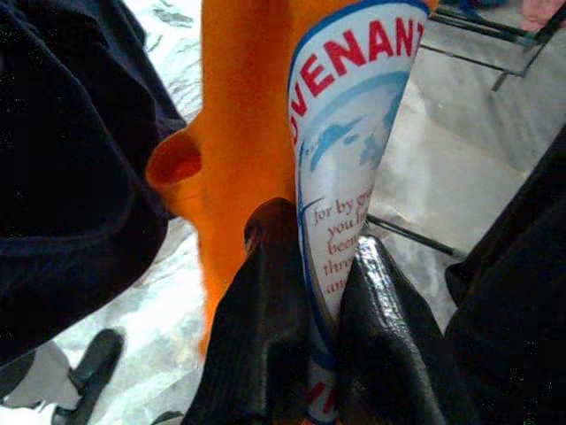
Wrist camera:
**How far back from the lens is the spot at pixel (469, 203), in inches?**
33.7 in

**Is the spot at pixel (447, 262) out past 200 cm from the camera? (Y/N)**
N

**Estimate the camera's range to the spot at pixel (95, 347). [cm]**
73.0 cm

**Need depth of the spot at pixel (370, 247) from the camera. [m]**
0.066 m

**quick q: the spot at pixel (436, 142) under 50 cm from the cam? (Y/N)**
N

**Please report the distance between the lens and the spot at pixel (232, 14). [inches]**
3.0 in

